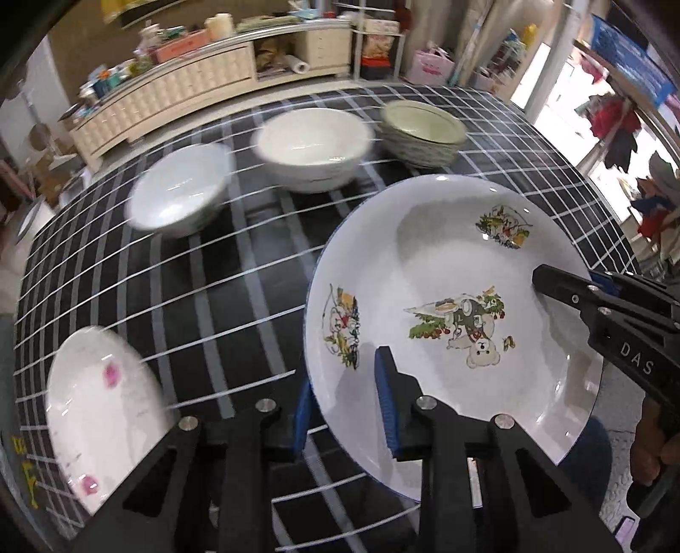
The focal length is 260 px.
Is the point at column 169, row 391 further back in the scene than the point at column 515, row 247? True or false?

True.

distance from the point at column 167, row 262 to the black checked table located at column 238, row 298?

Approx. 0.10 m.

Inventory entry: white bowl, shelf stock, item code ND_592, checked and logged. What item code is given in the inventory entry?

ND_592

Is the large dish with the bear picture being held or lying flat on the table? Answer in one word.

Held

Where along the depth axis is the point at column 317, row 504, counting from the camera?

Approx. 0.14 m.

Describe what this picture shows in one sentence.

Black gripper jaws are around a big white dish decorated with cartoon pictures, above a black table with a white grid pattern where several other bowls sit, in a cluttered room.

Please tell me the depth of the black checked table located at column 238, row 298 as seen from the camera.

Approx. 0.21 m.

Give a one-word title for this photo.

Dishware

